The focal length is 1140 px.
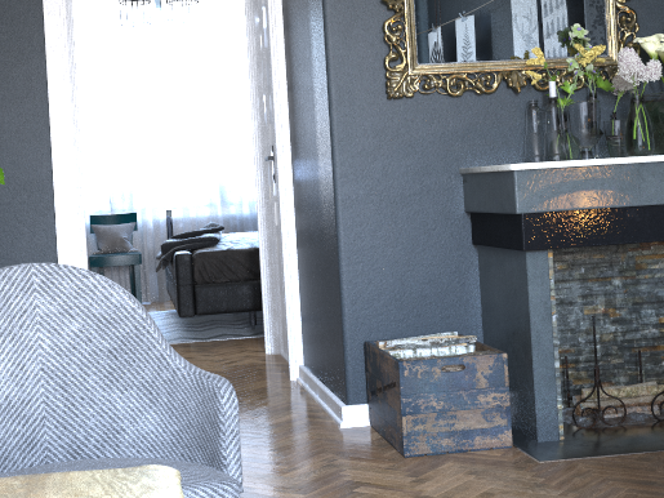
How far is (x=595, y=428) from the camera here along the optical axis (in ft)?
13.8

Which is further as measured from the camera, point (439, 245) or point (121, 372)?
point (439, 245)

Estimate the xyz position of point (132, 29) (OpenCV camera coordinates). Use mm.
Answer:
(-1742, -1915, 9805)

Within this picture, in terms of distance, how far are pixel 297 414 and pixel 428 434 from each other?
0.94m

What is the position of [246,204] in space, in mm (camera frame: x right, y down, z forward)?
(-752, -393, 10050)

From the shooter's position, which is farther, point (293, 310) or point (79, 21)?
point (79, 21)

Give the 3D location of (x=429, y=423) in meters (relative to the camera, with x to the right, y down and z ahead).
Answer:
(0.33, 0.59, 3.94)

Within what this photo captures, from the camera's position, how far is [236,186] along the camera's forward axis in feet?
32.8

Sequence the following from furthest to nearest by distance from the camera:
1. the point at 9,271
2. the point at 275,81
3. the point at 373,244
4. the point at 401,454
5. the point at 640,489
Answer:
the point at 275,81 → the point at 373,244 → the point at 401,454 → the point at 640,489 → the point at 9,271

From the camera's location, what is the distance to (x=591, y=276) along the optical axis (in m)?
4.60

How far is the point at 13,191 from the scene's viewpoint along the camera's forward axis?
5.32m

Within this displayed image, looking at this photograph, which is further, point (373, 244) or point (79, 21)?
point (79, 21)

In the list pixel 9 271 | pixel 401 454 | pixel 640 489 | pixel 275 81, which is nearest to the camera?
pixel 9 271

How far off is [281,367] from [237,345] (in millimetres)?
985

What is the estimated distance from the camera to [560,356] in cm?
459

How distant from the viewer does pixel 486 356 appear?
396 cm

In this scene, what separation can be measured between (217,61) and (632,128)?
20.3 feet

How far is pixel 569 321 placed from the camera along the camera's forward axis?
4.59m

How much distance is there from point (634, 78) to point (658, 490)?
1.62 metres

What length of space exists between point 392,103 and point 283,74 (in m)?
1.16

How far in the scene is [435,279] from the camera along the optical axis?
4532mm

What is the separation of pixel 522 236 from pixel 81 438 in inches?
80.2

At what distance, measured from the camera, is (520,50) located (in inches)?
178
